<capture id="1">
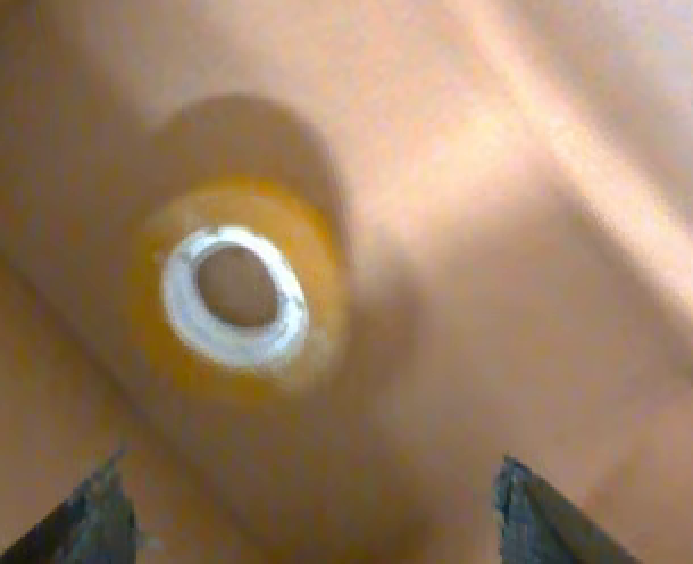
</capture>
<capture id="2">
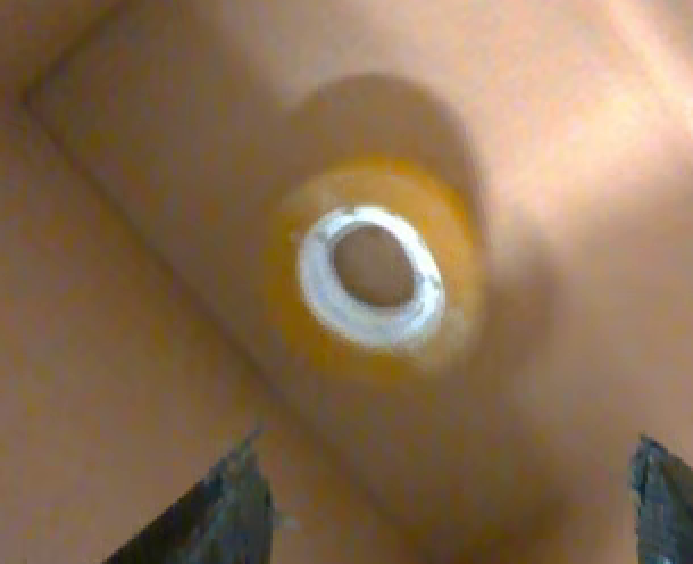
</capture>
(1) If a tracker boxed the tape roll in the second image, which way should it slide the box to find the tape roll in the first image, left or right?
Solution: left
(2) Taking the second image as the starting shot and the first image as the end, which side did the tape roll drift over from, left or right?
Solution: right
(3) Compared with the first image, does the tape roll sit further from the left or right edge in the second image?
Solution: left
